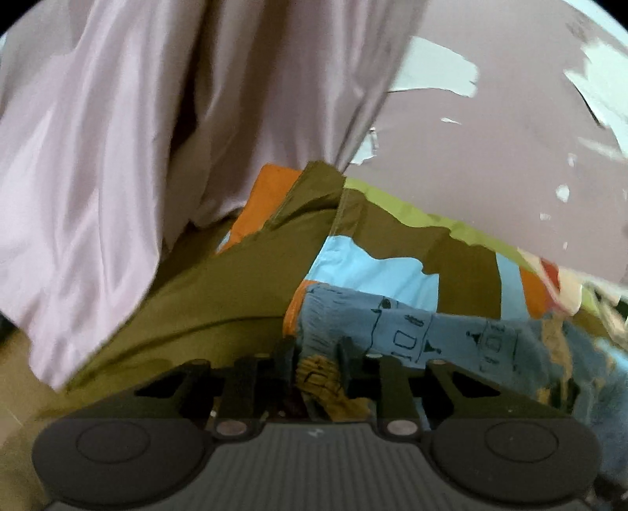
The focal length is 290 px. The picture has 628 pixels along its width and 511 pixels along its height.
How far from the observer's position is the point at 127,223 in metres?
0.16

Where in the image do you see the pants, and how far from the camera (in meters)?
(412, 334), 0.186 meters

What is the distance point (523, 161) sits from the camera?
31.7 centimetres

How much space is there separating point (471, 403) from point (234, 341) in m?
0.14

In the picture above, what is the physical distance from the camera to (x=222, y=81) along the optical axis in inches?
6.85

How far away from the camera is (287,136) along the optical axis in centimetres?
32.1

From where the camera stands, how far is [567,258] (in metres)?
0.38

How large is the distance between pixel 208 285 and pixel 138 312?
56 millimetres

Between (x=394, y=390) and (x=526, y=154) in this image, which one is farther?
(x=526, y=154)

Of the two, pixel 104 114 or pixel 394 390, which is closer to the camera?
pixel 394 390

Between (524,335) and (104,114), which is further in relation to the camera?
(524,335)

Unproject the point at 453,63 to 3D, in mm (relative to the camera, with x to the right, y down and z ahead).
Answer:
(173, -264, 267)

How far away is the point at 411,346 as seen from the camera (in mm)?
183

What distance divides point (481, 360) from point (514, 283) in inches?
5.92

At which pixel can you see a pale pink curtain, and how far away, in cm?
(118, 157), 13.6 cm

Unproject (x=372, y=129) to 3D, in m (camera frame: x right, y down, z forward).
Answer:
(0.071, -0.182, 0.334)

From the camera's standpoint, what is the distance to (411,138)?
33.8 centimetres

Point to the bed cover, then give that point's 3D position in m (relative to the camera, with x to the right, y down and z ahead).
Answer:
(373, 267), at (0.052, -0.005, 0.263)

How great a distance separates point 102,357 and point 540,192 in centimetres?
54.3

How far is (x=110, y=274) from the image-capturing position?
0.17 m
